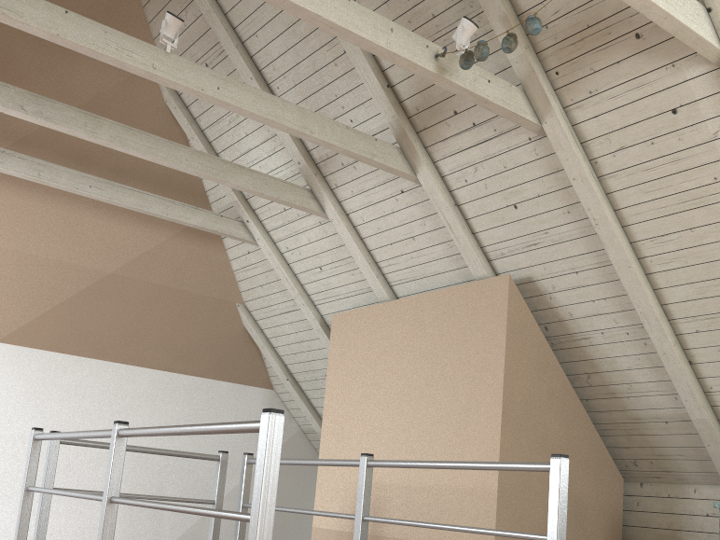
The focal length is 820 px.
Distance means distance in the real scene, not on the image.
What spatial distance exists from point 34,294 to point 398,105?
2104 millimetres

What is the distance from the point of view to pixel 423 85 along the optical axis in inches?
114

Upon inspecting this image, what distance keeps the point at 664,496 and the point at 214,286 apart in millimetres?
2477

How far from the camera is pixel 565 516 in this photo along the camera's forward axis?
6.21ft

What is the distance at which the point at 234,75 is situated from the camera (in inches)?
139

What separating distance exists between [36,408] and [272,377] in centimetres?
133

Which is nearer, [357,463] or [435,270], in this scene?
[357,463]

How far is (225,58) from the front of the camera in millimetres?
3501

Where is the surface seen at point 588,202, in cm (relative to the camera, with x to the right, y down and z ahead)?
(73, -21, 266)

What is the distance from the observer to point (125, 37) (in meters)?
2.49

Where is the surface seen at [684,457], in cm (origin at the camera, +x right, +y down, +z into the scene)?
(123, 71, 304)

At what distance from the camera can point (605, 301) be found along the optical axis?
9.47ft

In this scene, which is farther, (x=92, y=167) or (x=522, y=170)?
(x=92, y=167)

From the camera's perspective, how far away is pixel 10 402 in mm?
3995

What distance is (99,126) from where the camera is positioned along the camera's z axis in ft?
9.94

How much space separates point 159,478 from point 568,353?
7.87 ft

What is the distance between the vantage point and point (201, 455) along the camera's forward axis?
3087 millimetres

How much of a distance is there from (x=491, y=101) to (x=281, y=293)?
2.00m

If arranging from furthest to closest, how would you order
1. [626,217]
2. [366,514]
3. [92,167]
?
1. [92,167]
2. [626,217]
3. [366,514]

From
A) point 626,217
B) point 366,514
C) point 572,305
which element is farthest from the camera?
point 572,305

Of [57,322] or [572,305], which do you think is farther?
[57,322]

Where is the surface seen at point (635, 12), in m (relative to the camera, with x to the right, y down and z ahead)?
(0.74, -0.69, 2.29)

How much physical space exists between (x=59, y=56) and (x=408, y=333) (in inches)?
74.7
